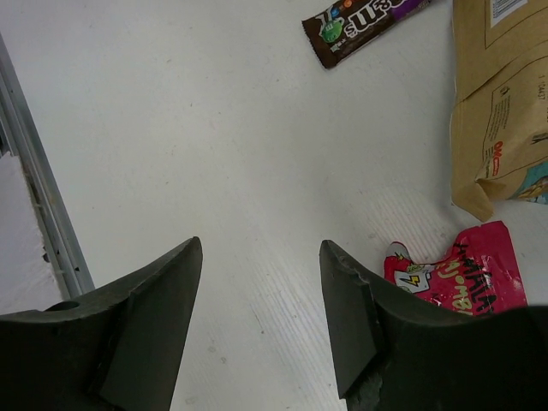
Q: Give me the fingertip distance to the red candy packet at (476, 280).
A: 194 mm.
Q: Is the dark brown packet at (348, 25) at a distance of less than 550 mm from the tips of the gripper fingers? Answer yes or no.
A: Yes.
